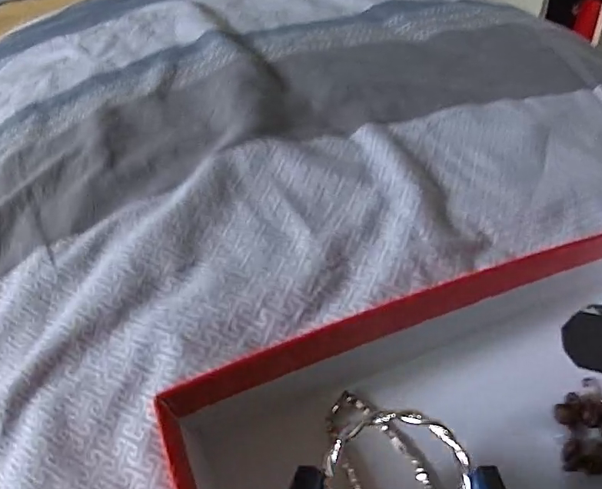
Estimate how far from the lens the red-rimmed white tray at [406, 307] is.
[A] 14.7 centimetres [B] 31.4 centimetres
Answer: [A] 14.7 centimetres
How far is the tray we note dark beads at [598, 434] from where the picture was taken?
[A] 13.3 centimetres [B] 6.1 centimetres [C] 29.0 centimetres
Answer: [A] 13.3 centimetres
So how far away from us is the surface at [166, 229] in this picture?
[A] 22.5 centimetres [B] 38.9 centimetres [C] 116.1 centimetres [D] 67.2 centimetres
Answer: [A] 22.5 centimetres
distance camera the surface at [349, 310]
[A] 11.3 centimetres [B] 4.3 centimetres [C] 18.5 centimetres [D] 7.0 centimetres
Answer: [C] 18.5 centimetres
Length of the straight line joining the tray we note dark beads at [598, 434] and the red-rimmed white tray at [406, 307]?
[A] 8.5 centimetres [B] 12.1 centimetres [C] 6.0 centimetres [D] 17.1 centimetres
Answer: [A] 8.5 centimetres
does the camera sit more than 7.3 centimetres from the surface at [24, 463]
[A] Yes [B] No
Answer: [A] Yes
